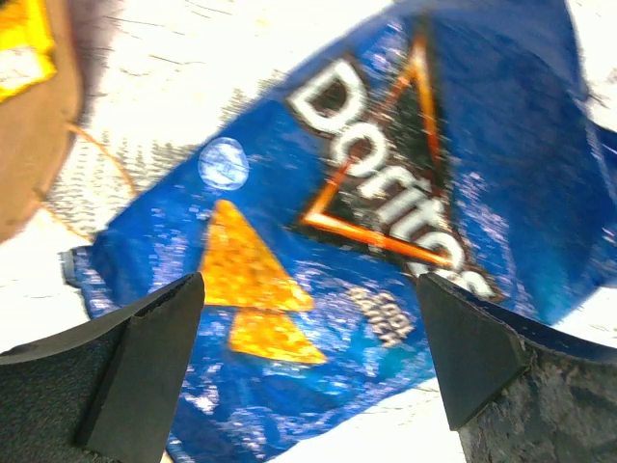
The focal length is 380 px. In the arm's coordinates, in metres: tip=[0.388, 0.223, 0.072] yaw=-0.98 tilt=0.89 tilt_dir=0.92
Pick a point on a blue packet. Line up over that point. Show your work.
Blue packet: pixel (431, 145)
Where the gripper would land: (340, 264)
Gap right in the picture ≈ 0.043 m
Gap up in the picture ≈ 0.057 m
Picture right, in the arm's axes = (cos(yaw), sin(yaw)) = (cos(-0.98), sin(-0.98)) = (0.557, -0.830)
Picture up, in the arm's axes = (-sin(yaw), cos(yaw)) = (0.830, 0.557)
Move = gap right × picture right + gap up × picture up = 0.043 × (0.557, -0.830) + 0.057 × (0.830, 0.557) = (0.071, -0.004) m
Target = tip + move = (0.388, 0.223) + (0.071, -0.004) = (0.459, 0.219) m
Distance to move = √(0.071² + (-0.004)²) = 0.071 m
Lined up before moving (within 0.02 m)? 0.071 ≥ 0.02, so no
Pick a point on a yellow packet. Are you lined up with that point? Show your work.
Yellow packet: pixel (26, 42)
Where the gripper would land: (340, 264)
Gap right in the picture ≈ -0.236 m
Gap up in the picture ≈ 0.147 m
Picture right, in the arm's axes = (cos(yaw), sin(yaw)) = (cos(-0.98), sin(-0.98)) = (0.557, -0.830)
Picture up, in the arm's axes = (-sin(yaw), cos(yaw)) = (0.830, 0.557)
Move = gap right × picture right + gap up × picture up = -0.236 × (0.557, -0.830) + 0.147 × (0.830, 0.557) = (-0.009, 0.278) m
Target = tip + move = (0.388, 0.223) + (-0.009, 0.278) = (0.379, 0.501) m
Distance to move = √((-0.009)² + 0.278²) = 0.278 m
Lined up (within 0.02 m)? 0.278 ≥ 0.02, so no
